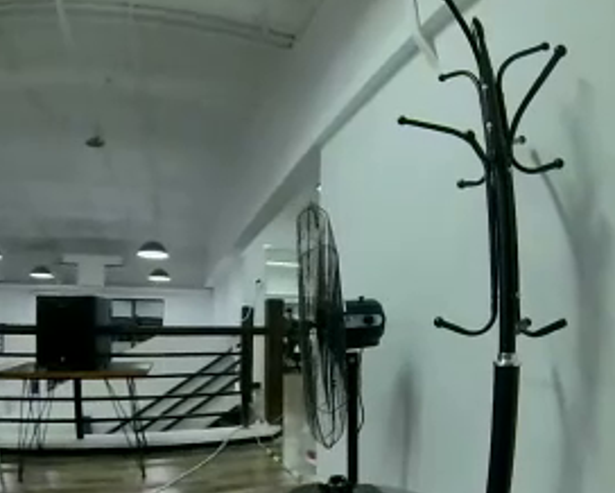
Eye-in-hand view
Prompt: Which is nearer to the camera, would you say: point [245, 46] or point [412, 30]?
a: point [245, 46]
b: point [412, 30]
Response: b

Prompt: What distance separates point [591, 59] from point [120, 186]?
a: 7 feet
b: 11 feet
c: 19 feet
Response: c

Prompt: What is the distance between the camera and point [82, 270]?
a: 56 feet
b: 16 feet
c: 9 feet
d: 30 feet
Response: b

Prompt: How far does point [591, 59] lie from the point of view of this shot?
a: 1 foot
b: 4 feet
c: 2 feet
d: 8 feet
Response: c

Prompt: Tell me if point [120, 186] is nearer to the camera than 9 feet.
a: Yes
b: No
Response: b

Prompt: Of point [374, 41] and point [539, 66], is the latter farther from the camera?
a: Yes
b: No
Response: b

